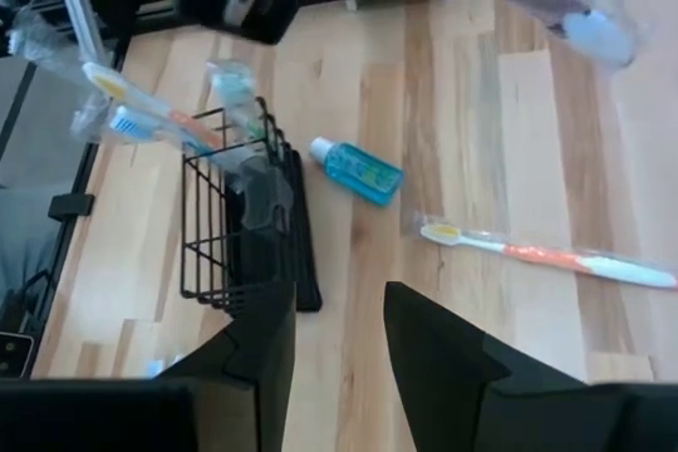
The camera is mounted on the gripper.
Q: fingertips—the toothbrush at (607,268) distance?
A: Approximately 281 mm
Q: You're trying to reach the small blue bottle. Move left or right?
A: Right
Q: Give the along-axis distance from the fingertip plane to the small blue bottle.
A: Approximately 268 mm
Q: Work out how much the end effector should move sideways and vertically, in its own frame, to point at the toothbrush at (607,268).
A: Right by 211 mm, down by 75 mm
